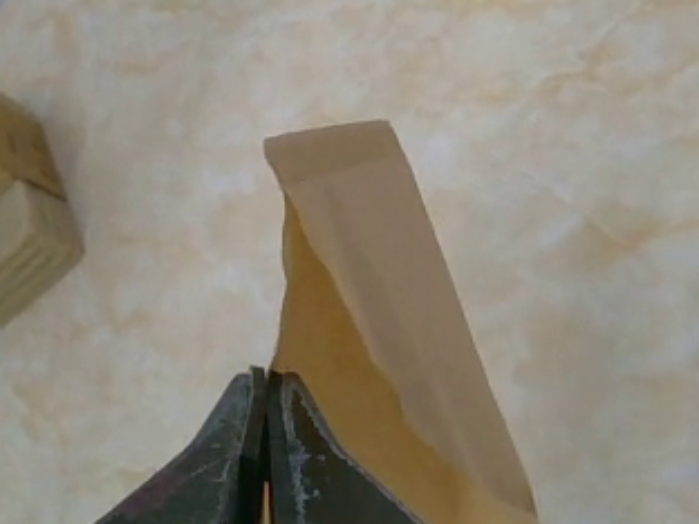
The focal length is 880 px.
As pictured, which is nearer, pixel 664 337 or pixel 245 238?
pixel 664 337

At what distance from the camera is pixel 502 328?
17.78 inches

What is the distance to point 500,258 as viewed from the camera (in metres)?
0.46

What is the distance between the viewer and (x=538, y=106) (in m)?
0.47

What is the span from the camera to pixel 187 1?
63.2cm

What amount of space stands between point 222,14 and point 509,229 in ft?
0.90

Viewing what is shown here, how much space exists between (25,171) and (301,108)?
209mm

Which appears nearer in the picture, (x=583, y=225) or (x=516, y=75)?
(x=583, y=225)

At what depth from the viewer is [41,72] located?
693 millimetres

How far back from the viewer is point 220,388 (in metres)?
0.53

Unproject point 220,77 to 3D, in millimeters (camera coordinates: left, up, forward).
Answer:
(88, 126, 595)

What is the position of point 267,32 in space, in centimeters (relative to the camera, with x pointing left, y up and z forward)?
(5.5, 15.3, 58.4)

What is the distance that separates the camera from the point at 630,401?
41.2 cm

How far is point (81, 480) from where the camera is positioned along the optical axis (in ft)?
1.83

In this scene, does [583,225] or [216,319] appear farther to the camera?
[216,319]

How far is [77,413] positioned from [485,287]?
29.1cm

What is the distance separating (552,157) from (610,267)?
0.220ft
